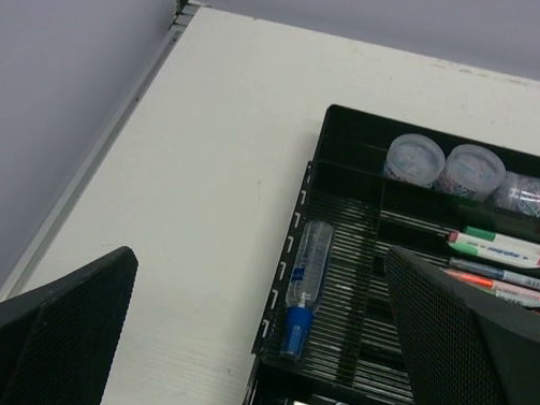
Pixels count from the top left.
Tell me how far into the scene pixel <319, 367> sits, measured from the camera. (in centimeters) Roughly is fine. Around 35 cm.
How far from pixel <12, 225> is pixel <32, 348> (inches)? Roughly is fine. It comes to 16 in.
